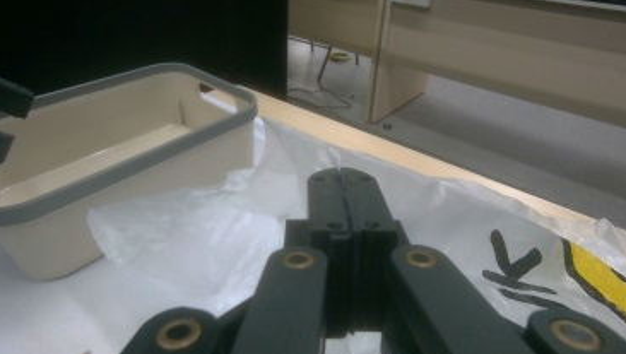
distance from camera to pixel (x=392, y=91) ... 77 inches
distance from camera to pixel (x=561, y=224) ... 15 inches
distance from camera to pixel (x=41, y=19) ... 34 inches
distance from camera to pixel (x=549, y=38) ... 51 inches
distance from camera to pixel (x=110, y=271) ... 13 inches
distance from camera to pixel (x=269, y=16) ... 58 inches
